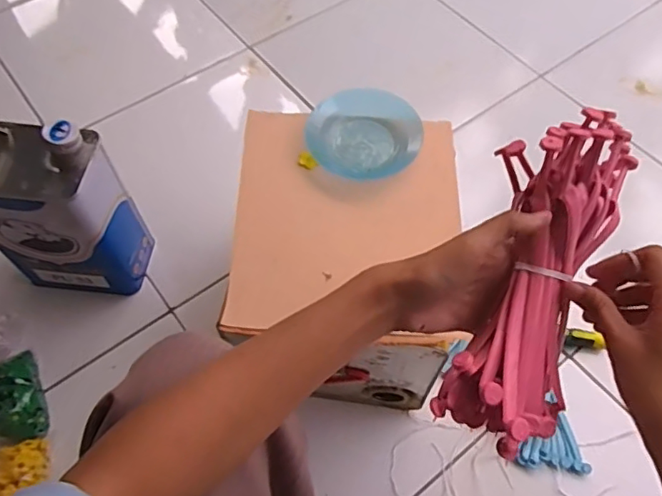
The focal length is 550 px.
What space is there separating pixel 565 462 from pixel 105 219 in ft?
2.085

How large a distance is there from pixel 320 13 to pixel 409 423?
2.677 feet

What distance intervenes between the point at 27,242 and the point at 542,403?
2.035 feet

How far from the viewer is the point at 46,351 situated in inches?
29.36

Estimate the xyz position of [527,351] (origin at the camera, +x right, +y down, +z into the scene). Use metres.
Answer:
(0.123, 0.065, 0.347)

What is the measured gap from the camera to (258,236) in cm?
57.7

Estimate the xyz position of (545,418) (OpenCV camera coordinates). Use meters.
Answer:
(0.131, 0.104, 0.336)

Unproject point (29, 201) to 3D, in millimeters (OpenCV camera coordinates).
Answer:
(-335, -52, 614)

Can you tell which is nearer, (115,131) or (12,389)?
(12,389)

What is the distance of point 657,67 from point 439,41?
16.60 inches

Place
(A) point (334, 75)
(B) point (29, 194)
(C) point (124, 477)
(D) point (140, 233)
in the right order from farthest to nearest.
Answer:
(A) point (334, 75), (D) point (140, 233), (B) point (29, 194), (C) point (124, 477)

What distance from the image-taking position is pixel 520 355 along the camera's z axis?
347 mm

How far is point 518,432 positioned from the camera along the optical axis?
1.042 feet

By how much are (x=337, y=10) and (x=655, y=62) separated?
63.3 centimetres

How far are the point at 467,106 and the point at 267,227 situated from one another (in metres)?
0.627

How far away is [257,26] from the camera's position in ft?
3.511

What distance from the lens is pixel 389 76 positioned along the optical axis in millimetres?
1083

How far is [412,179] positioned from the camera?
0.625m

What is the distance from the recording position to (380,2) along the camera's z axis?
1.158 meters

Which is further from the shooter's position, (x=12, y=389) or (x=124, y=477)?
(x=12, y=389)

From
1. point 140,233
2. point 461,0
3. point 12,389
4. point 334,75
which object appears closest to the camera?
point 12,389

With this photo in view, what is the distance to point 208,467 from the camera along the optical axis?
0.313 m

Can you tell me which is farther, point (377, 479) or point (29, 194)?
point (377, 479)
